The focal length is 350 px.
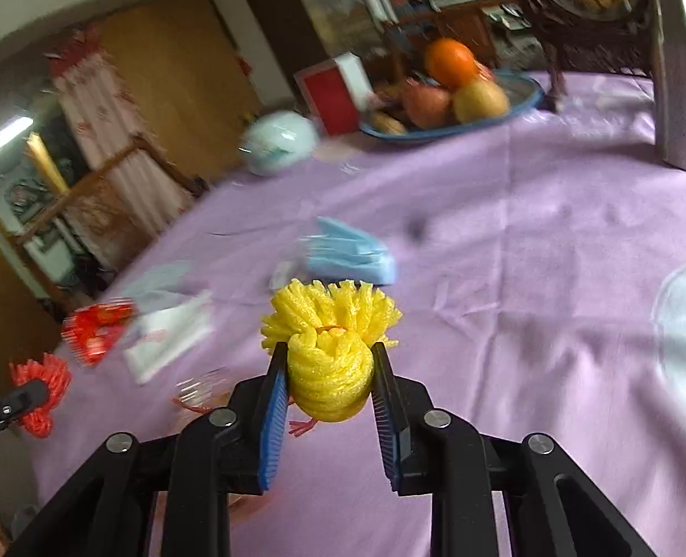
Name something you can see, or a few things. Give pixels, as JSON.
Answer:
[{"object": "steel bottle", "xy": [678, 69]}, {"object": "yellow foam fruit net", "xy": [330, 356]}, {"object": "red net", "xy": [55, 372]}]

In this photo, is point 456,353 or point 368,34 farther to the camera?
point 368,34

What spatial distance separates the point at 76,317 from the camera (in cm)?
32.6

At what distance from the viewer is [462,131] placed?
1.305 ft

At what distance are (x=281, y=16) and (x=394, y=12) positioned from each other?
3235 mm

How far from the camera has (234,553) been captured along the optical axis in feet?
0.45

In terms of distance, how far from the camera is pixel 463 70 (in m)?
0.39

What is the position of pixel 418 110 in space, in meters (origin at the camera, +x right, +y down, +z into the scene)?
(0.111, -0.240, 0.448)

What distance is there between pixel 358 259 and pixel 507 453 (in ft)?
0.64

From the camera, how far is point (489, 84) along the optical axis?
0.39 metres

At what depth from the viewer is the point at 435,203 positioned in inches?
12.75

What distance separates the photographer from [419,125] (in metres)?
0.47

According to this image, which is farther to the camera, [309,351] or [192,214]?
[192,214]

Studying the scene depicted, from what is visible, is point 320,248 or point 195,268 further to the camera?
point 195,268

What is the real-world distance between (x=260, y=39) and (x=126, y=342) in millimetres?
2568

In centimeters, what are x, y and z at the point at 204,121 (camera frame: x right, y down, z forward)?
(-93.0, -105.8, 203.2)

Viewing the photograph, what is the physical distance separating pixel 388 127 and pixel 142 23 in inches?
85.40

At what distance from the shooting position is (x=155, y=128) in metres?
1.72
